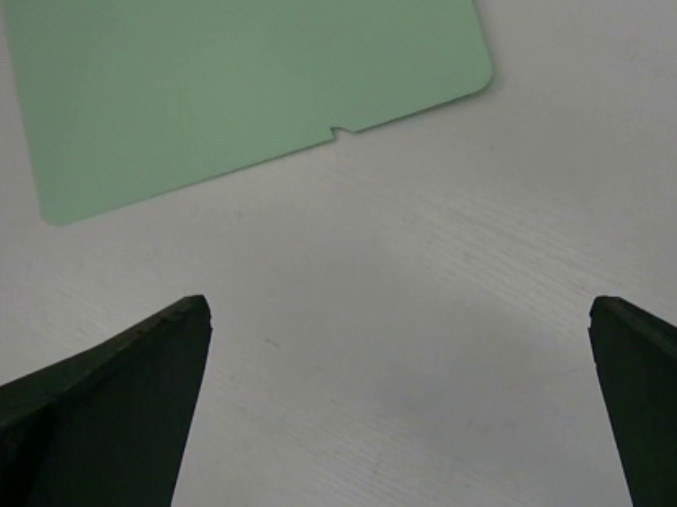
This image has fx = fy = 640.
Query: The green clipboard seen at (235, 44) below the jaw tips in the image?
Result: No.
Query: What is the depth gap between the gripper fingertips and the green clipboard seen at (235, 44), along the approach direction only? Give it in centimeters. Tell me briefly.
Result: Looks like 28.0 centimetres.
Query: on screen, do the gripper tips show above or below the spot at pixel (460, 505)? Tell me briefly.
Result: The gripper tips appear above the spot at pixel (460, 505) in the photo.
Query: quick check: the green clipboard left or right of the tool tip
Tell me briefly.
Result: I'd say left.
